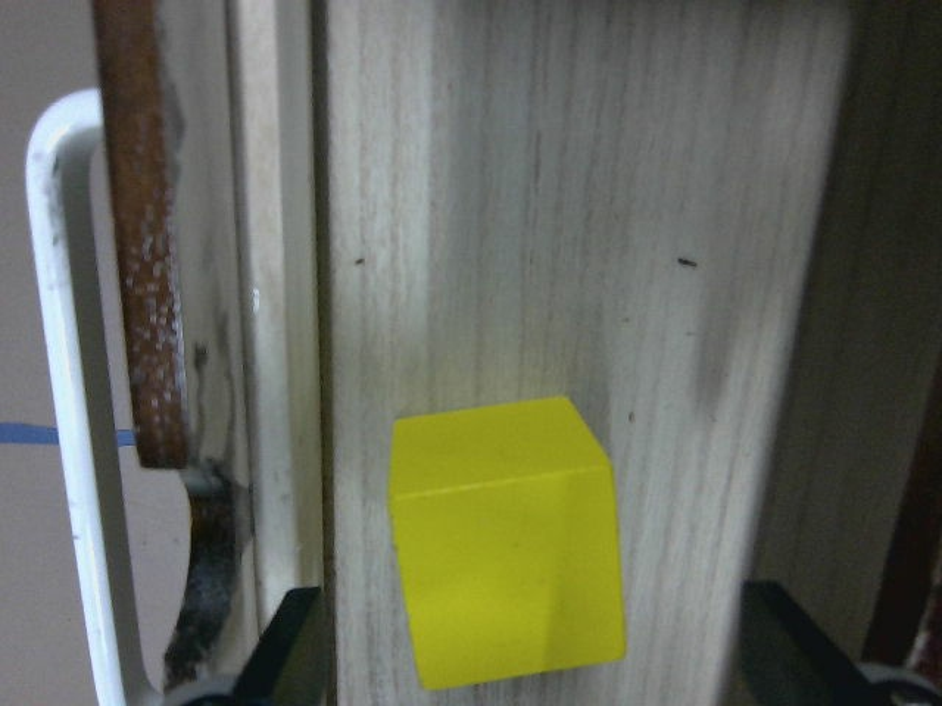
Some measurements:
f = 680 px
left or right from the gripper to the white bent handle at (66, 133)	left
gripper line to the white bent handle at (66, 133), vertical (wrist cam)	10.4cm up
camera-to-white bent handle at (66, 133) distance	13.5cm
